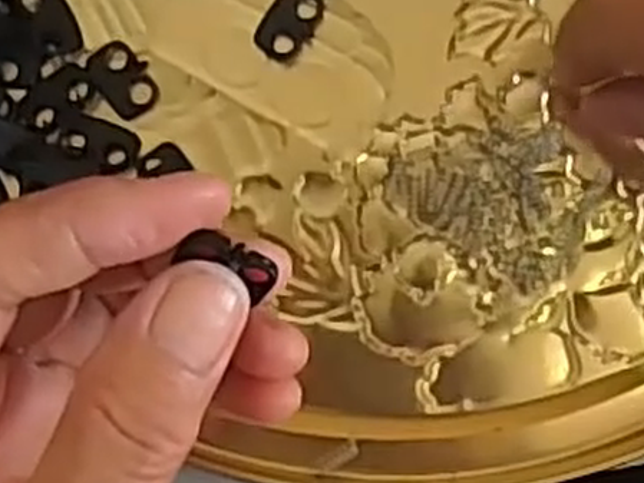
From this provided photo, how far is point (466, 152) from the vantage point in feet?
0.888

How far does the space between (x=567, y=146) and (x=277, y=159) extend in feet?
0.233

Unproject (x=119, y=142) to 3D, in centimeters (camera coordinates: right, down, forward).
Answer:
(-4.9, -2.4, 26.9)

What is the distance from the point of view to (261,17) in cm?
27.1

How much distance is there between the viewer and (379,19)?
10.72 inches

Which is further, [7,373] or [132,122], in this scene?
[132,122]

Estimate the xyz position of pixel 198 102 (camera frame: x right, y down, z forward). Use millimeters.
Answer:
(-30, -34, 271)

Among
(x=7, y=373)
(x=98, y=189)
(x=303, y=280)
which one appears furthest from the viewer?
(x=303, y=280)

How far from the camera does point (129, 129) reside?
0.271 metres

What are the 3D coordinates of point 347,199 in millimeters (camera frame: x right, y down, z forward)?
(6, -10, 269)

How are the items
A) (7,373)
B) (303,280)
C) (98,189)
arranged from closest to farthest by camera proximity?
(98,189) < (7,373) < (303,280)

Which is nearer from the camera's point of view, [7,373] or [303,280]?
[7,373]

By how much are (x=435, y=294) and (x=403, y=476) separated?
0.146 feet

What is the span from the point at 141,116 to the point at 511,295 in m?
0.100

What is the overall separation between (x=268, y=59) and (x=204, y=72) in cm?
1.6

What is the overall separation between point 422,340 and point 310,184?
0.152ft

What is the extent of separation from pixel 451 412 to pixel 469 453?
0.011m

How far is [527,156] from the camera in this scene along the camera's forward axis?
0.886 ft

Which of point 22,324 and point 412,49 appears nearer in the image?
point 22,324

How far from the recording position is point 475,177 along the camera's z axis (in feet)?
0.887

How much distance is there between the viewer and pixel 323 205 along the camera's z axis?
26.9 centimetres

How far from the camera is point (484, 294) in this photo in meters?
0.269

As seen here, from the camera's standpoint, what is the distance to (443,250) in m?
0.270
